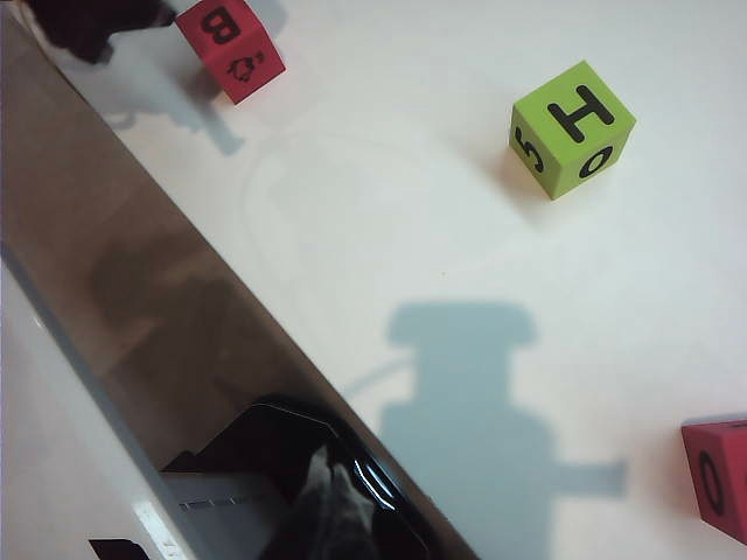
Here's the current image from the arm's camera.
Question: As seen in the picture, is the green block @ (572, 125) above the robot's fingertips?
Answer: Yes.

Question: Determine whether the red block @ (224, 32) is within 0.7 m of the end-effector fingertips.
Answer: Yes

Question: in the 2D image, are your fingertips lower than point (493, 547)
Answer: No.

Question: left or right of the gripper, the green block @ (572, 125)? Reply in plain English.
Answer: Compared with the jaws, the green block @ (572, 125) is off to the right.

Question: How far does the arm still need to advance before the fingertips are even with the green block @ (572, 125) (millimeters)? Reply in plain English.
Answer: The fingertips would come level with the green block @ (572, 125) after a forward move of 252 mm.

